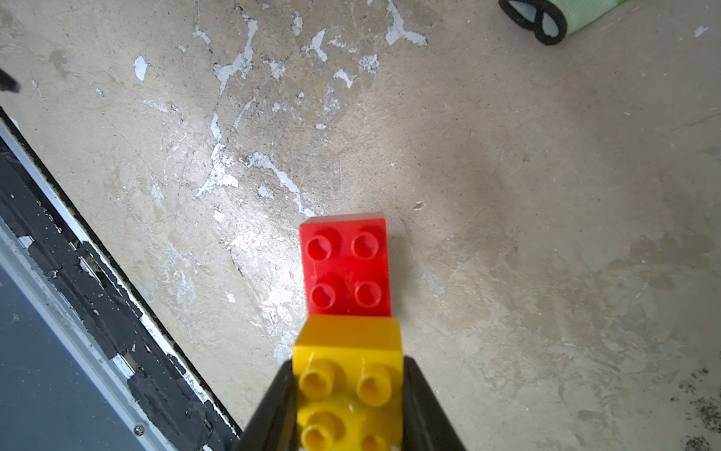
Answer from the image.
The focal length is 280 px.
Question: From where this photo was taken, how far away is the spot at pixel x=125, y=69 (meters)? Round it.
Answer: approximately 0.22 m

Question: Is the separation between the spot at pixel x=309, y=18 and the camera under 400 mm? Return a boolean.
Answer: true

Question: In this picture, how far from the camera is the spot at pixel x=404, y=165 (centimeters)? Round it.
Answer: approximately 23 cm

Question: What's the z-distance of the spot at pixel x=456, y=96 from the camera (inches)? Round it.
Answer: approximately 9 in

